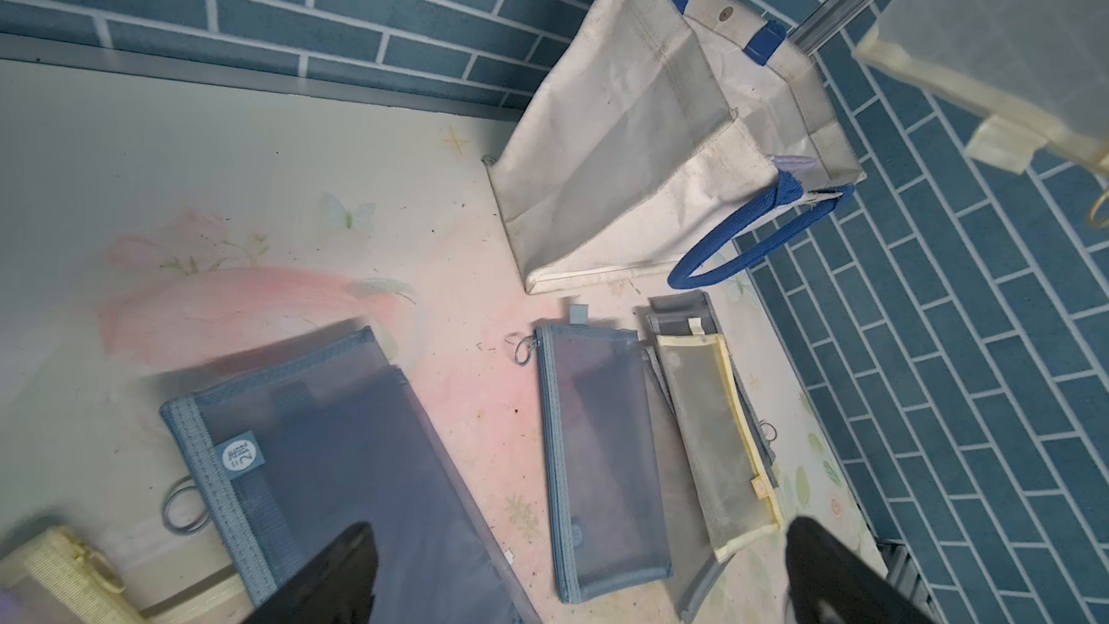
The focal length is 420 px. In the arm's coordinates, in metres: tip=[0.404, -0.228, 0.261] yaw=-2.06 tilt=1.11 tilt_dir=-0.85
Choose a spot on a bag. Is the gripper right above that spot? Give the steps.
Bag: at (617, 149)
Spot straight below the gripper: (358, 540)
Offset right in the picture ~ 0.105 m
Offset up in the picture ~ 0.263 m
Picture right, in the arm's axes = (cos(yaw), sin(yaw)) = (cos(-2.06), sin(-2.06)) = (-0.470, -0.883)
Picture up, in the arm's axes = (-sin(yaw), cos(yaw)) = (0.883, -0.470)
Move = offset right * picture right + offset up * picture up = 0.105 * (-0.470, -0.883) + 0.263 * (0.883, -0.470) = (0.183, -0.216) m
Target = tip + move = (0.404, -0.228) + (0.183, -0.216) = (0.587, -0.444) m
Length of the move = sqrt(0.183**2 + (-0.216)**2) = 0.283 m
Lined up (within 0.02 m)? 0.283 >= 0.02, so no
